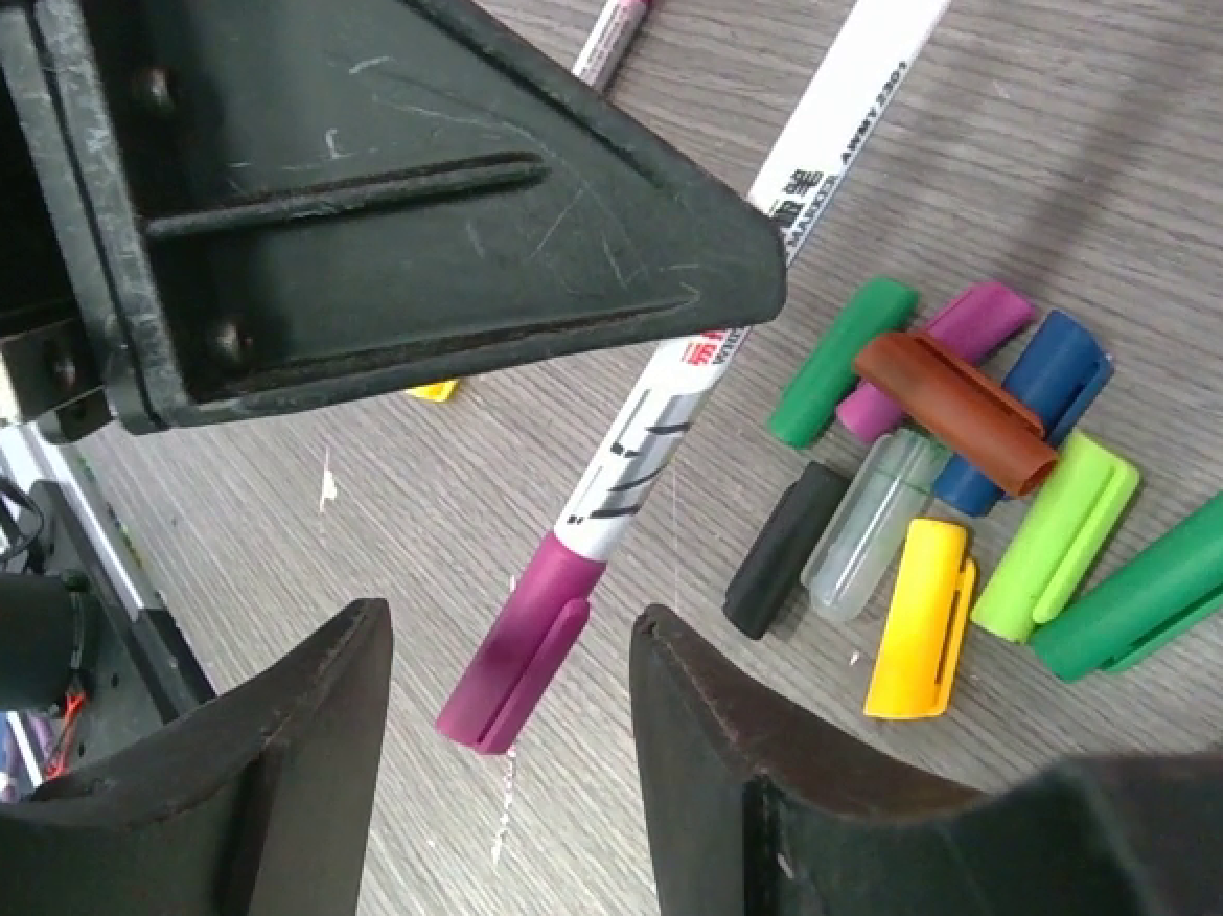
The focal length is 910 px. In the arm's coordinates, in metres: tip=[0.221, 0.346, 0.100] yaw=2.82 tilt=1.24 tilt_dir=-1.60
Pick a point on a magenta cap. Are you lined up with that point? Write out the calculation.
Magenta cap: pixel (985, 312)
Where the gripper would land if it went straight down: (503, 620)
Offset right in the image ≈ 0.065 m
Offset up in the image ≈ 0.063 m
Image right, in the arm's axes = (cos(yaw), sin(yaw)) = (cos(2.82), sin(2.82)) = (-0.949, 0.316)
Image up, in the arm's axes = (-sin(yaw), cos(yaw)) = (-0.316, -0.949)
Move = offset right × image right + offset up × image up = 0.065 × (-0.949, 0.316) + 0.063 × (-0.316, -0.949) = (-0.082, -0.039) m
New position = tip + move = (0.221, 0.346) + (-0.082, -0.039) = (0.139, 0.307) m
Distance to move = √((-0.082)² + (-0.039)²) = 0.091 m
Lined up (within 0.02 m)? 0.091 ≥ 0.02, so no
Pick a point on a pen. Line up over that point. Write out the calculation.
Pen: pixel (678, 375)
Where the gripper would land if it went straight down: (503, 620)
Offset right in the image ≈ 0.040 m
Offset up in the image ≈ 0.030 m
Image right, in the arm's axes = (cos(yaw), sin(yaw)) = (cos(2.82), sin(2.82)) = (-0.949, 0.316)
Image up, in the arm's axes = (-sin(yaw), cos(yaw)) = (-0.316, -0.949)
Move = offset right × image right + offset up × image up = 0.040 × (-0.949, 0.316) + 0.030 × (-0.316, -0.949) = (-0.047, -0.016) m
New position = tip + move = (0.221, 0.346) + (-0.047, -0.016) = (0.174, 0.330) m
Distance to move = √((-0.047)² + (-0.016)²) = 0.050 m
Lined up already (within 0.02 m)? 0.050 ≥ 0.02, so no
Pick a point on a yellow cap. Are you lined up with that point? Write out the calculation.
Yellow cap: pixel (935, 574)
Where the gripper would land if it went straight down: (503, 620)
Offset right in the image ≈ 0.048 m
Offset up in the image ≈ 0.013 m
Image right, in the arm's axes = (cos(yaw), sin(yaw)) = (cos(2.82), sin(2.82)) = (-0.949, 0.316)
Image up, in the arm's axes = (-sin(yaw), cos(yaw)) = (-0.316, -0.949)
Move = offset right × image right + offset up × image up = 0.048 × (-0.949, 0.316) + 0.013 × (-0.316, -0.949) = (-0.050, 0.003) m
New position = tip + move = (0.221, 0.346) + (-0.050, 0.003) = (0.171, 0.349) m
Distance to move = √((-0.050)² + 0.003²) = 0.050 m
Lined up (within 0.02 m)? 0.050 ≥ 0.02, so no
